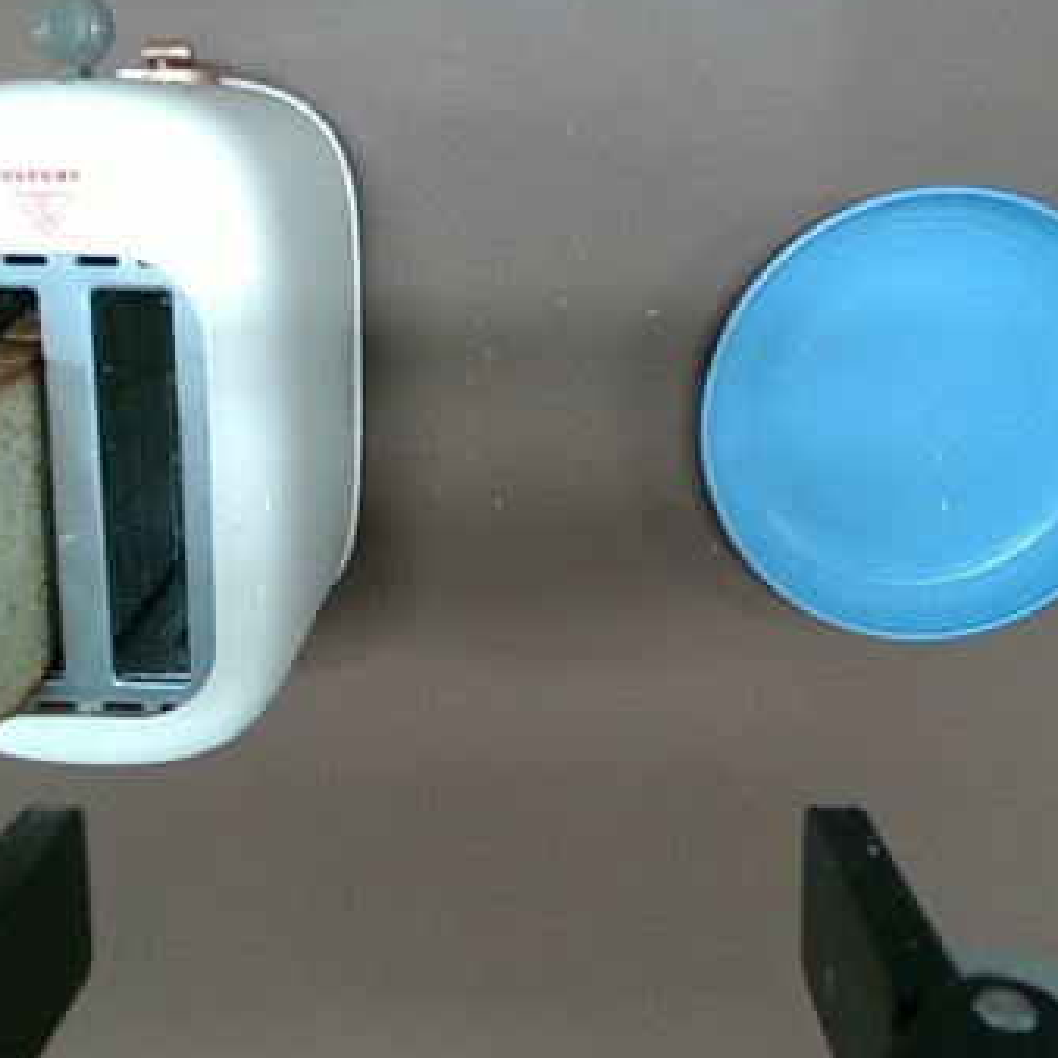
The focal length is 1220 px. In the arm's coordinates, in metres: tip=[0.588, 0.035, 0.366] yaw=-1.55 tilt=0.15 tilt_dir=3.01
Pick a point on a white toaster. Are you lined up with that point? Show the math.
White toaster: at (270, 364)
Where the gripper would land: (522, 312)
Error right in the picture ~ -0.075 m
Error up in the picture ~ 0.015 m, ignoring height (the point only appears below the landing spot because of the viewpoint)
Picture right, in the arm's axes = (cos(yaw), sin(yaw)) = (cos(-1.55), sin(-1.55)) = (0.021, -1.000)
Picture up, in the arm's axes = (-sin(yaw), cos(yaw)) = (1.000, 0.021)
Move = error right * picture right + error up * picture up = -0.075 * (0.021, -1.000) + 0.015 * (1.000, 0.021) = (0.013, 0.075) m
Target = tip + move = (0.588, 0.035) + (0.013, 0.075) = (0.601, 0.110) m
Length of the move = sqrt(0.013**2 + 0.075**2) = 0.076 m
Lined up (within 0.02 m)? 0.076 >= 0.02, so no
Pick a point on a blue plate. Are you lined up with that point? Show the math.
Blue plate: at (931, 411)
Where the gripper would land: (522, 312)
Error right in the picture ~ 0.178 m
Error up in the picture ~ -0.046 m
Picture right, in the arm's axes = (cos(yaw), sin(yaw)) = (cos(-1.55), sin(-1.55)) = (0.021, -1.000)
Picture up, in the arm's axes = (-sin(yaw), cos(yaw)) = (1.000, 0.021)
Move = error right * picture right + error up * picture up = 0.178 * (0.021, -1.000) + (-0.046) * (1.000, 0.021) = (-0.042, -0.179) m
Target = tip + move = (0.588, 0.035) + (-0.042, -0.179) = (0.546, -0.144) m
Length of the move = sqrt((-0.042)**2 + (-0.179)**2) = 0.184 m
Lined up (within 0.02 m)? 0.184 >= 0.02, so no
